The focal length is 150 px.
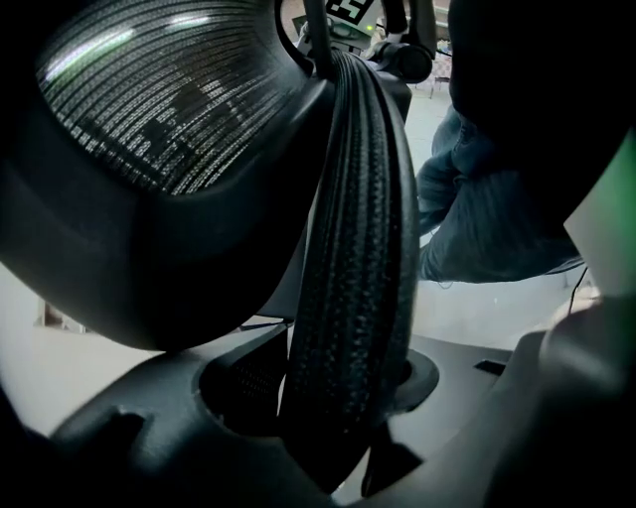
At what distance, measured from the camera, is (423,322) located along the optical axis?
2.599ft

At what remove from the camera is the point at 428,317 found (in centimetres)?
79.4

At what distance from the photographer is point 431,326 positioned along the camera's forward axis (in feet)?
2.52
